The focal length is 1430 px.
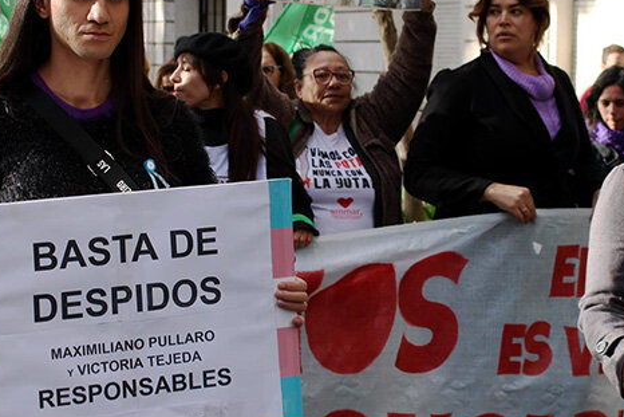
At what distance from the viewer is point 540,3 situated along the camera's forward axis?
4.93 metres

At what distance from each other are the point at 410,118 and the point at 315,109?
417mm

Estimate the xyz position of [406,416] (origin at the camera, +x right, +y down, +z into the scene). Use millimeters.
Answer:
(335, 735, 5079)

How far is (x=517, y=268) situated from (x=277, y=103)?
1.44m

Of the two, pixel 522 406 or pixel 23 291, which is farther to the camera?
pixel 522 406

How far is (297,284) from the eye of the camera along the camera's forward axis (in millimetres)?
3010

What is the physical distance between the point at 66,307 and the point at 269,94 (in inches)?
132

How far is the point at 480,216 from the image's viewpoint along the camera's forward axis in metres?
5.05

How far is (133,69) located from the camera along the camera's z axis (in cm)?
301

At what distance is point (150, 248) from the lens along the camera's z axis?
2849 mm

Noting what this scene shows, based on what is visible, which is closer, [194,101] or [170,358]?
[170,358]

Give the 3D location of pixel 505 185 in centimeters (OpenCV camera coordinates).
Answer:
(66, -8, 491)

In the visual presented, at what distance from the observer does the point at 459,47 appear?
51.9ft

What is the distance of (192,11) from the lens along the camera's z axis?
23.9 meters

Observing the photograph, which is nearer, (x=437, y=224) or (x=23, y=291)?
(x=23, y=291)

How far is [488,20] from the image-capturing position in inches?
197

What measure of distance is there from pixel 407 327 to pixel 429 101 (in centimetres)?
80

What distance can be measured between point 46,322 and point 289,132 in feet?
9.50

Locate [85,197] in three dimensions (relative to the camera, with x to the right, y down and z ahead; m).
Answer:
(-0.44, -0.02, 2.75)

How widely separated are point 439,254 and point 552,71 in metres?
0.77

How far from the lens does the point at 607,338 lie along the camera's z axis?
3.09 meters
